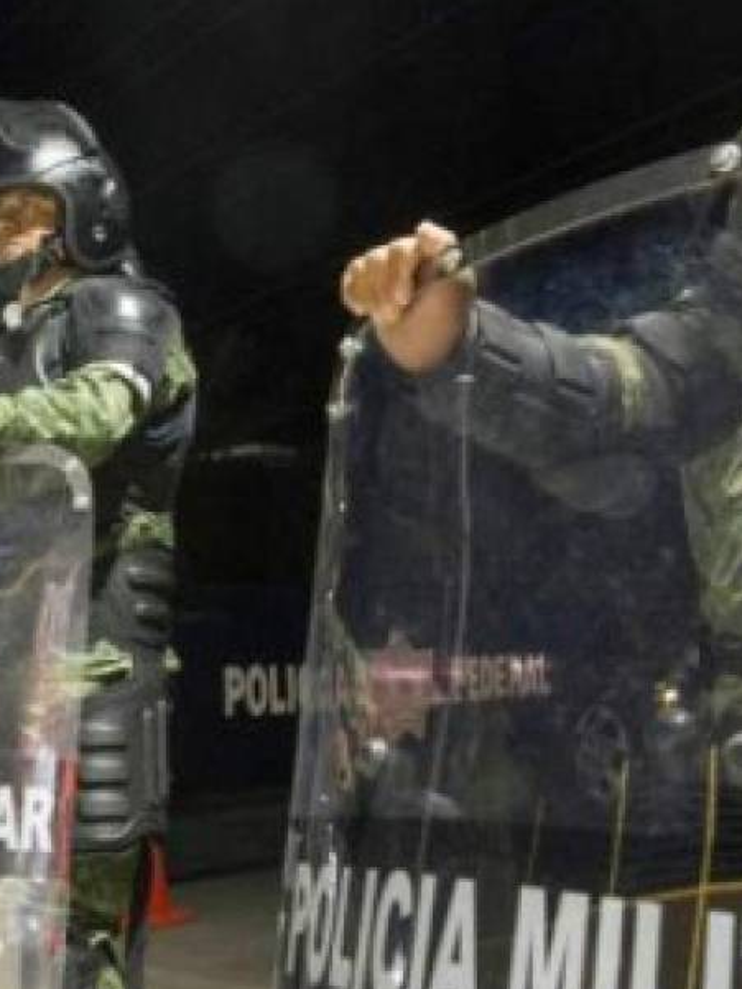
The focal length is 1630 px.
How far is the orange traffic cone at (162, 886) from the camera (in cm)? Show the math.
Edges: (154, 846), (183, 925)
Physical span ≈ 35.9 cm
Span in pixels = sqrt((183 - 154)^2 + (925 - 846)^2) = 84 px
Distance = focal length * physical span / span in pixels = 1630 * 35.9 / 84 = 696.6 cm
